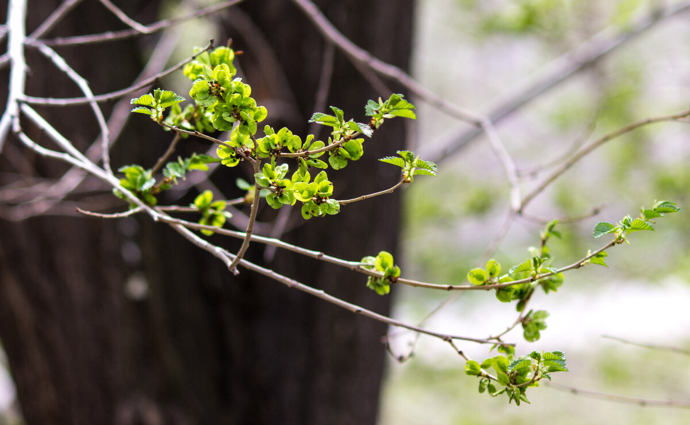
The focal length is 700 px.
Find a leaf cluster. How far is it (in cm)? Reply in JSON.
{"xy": [516, 373], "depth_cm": 34.6}
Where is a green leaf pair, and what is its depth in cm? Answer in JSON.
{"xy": [637, 221], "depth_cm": 34.0}
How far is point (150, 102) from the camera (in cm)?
33.7
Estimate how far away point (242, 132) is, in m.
0.33
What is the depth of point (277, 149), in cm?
32.7
